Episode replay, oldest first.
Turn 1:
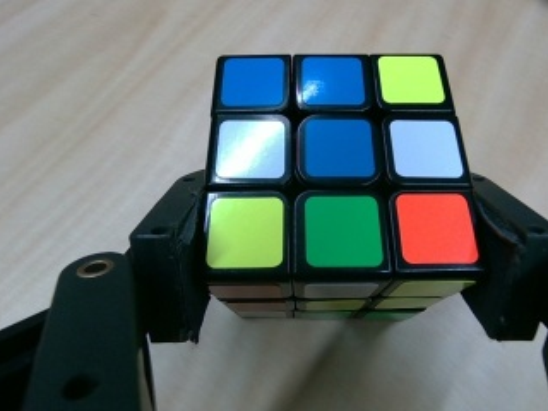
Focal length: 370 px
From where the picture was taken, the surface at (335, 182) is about 8.4cm away.
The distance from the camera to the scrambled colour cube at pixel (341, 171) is 8.5cm.
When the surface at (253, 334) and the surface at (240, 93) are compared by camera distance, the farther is the surface at (253, 334).
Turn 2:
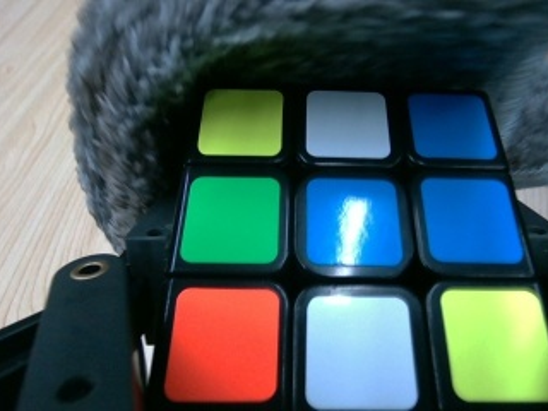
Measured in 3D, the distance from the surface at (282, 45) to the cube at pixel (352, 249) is 4.9cm.
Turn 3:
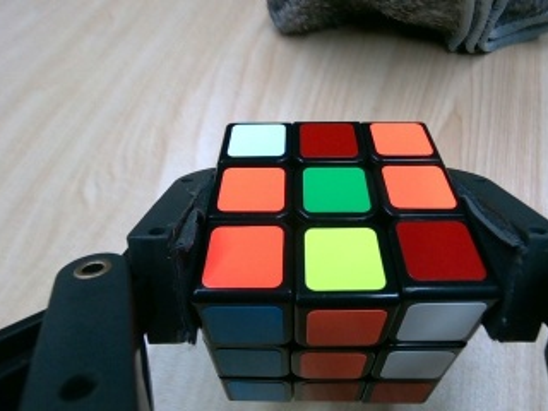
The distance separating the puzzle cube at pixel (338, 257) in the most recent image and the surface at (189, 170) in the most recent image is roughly 12.1cm.
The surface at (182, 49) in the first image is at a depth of 20.3cm.
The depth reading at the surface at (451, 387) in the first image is 12.7cm.
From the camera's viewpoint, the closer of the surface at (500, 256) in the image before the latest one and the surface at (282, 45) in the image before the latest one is the surface at (500, 256) in the image before the latest one.
